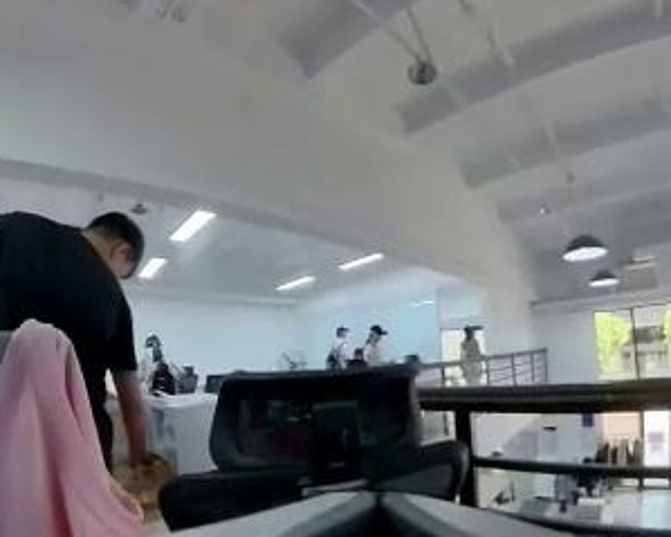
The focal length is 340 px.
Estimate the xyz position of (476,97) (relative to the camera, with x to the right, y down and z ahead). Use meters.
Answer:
(1.430, -1.851, 3.287)

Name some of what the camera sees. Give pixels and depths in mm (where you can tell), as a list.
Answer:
- pink cloth (41, 441)
- chair (324, 425): 398 mm

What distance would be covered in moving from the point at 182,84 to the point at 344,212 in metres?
1.616

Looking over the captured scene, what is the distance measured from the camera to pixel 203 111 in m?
2.270

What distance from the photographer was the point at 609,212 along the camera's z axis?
4.955 m

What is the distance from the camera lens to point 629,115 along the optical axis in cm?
323.0

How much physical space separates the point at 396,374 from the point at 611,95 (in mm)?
4506

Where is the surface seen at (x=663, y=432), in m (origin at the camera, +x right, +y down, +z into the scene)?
(7.434, 3.484, 4.990)

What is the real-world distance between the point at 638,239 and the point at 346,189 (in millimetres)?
5757

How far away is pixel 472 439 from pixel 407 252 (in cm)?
281.1

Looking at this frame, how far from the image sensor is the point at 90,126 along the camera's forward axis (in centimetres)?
173.9

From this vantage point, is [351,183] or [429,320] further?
[429,320]

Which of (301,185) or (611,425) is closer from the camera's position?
(301,185)

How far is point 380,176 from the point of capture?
359.0 cm

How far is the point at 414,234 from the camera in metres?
3.782

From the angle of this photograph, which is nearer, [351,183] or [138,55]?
[138,55]

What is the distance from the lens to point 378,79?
129.34 inches

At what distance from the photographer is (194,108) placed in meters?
2.226
